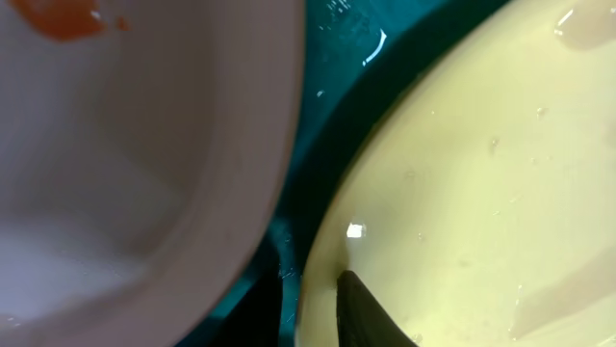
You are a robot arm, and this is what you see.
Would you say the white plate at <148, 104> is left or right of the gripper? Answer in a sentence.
To center on the white plate at <148, 104>, the arm must translate left.

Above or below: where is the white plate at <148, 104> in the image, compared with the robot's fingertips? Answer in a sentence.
In the image, the white plate at <148, 104> is above the robot's fingertips.

